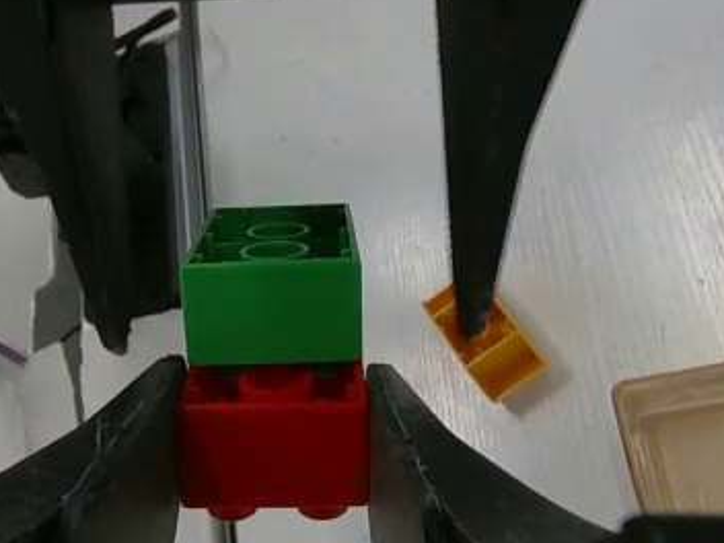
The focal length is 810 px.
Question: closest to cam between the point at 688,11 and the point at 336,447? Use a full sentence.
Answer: Of the point at 688,11 and the point at 336,447, the lower depth value goes to the point at 336,447.

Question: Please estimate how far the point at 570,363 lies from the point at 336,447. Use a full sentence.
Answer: distance from the point at 570,363 to the point at 336,447 is roughly 12 inches

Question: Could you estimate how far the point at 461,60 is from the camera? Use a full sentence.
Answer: From the lens, the point at 461,60 is about 6 inches away.

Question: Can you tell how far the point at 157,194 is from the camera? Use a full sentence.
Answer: Along the camera's viewing axis, the point at 157,194 is 21 inches out.

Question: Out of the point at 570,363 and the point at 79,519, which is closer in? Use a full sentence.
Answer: In this photo, of the point at 570,363 and the point at 79,519, the one closer to the camera is the point at 79,519.

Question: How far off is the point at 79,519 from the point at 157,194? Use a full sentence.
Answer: The point at 79,519 lies at a distance from the point at 157,194 of about 18 inches.

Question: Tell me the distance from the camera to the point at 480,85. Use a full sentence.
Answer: From where the picture was taken, the point at 480,85 is about 6 inches away.

